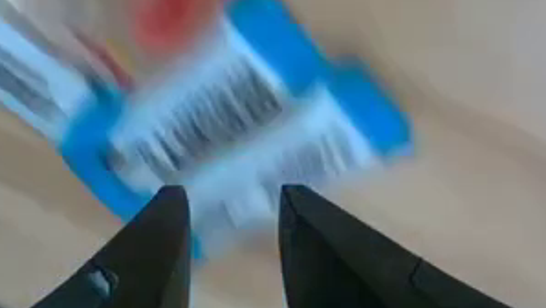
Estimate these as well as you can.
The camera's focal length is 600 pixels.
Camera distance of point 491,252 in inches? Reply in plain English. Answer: Point 491,252 has a depth from the camera of 8in.
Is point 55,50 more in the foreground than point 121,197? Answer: yes
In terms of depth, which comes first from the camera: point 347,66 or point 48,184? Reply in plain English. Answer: In the depth comparison of point 347,66 and point 48,184, the closer one is point 347,66.
